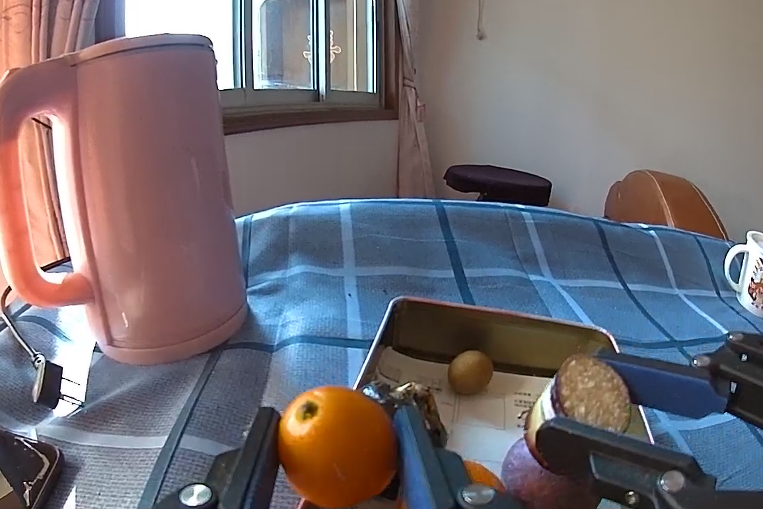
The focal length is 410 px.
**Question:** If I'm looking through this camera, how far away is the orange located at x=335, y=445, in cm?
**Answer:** about 9.7cm

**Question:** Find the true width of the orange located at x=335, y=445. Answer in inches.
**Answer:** about 1.2in

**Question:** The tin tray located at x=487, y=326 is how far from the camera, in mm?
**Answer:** about 245mm

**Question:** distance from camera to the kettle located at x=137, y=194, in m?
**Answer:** about 0.227m

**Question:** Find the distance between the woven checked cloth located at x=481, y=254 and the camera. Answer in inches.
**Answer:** about 15.0in

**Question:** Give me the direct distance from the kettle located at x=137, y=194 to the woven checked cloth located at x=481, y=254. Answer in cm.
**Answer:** about 31.1cm

